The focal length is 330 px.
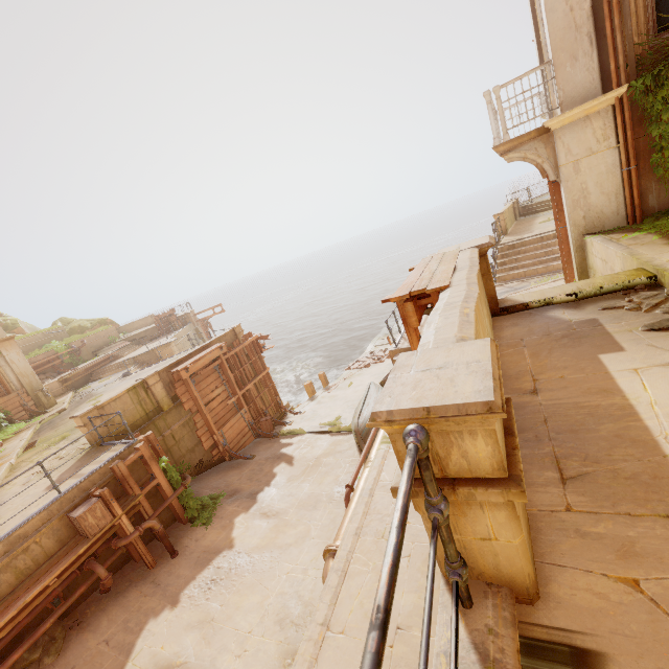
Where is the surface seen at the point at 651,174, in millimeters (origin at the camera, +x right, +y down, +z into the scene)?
(5950, -3009, 6273)

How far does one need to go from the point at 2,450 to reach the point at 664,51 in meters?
22.9

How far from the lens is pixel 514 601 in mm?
1559

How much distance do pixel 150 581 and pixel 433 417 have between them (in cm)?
1060

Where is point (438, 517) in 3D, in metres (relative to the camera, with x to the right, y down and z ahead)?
(0.43, 0.75, 1.37)

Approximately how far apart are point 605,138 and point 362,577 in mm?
9256

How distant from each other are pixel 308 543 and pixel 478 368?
917 cm

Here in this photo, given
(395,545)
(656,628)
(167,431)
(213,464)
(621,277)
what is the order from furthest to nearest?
(213,464), (167,431), (621,277), (656,628), (395,545)

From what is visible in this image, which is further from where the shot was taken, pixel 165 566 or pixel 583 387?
pixel 165 566

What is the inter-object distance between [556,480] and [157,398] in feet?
43.4

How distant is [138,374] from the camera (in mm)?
20609

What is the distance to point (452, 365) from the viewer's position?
5.35 ft

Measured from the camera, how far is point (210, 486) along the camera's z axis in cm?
1216

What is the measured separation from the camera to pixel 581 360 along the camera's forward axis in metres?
3.33

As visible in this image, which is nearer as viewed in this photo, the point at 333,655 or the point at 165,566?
the point at 333,655

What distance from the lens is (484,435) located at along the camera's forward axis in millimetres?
1356

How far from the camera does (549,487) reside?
2148 mm

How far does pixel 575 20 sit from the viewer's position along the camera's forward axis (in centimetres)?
614

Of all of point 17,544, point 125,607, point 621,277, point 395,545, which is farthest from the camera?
point 125,607

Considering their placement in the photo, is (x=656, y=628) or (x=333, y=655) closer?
(x=656, y=628)

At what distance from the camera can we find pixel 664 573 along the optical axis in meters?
1.54

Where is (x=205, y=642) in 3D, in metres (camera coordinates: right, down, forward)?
(-2.64, 6.28, 6.83)

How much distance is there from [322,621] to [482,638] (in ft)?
16.4
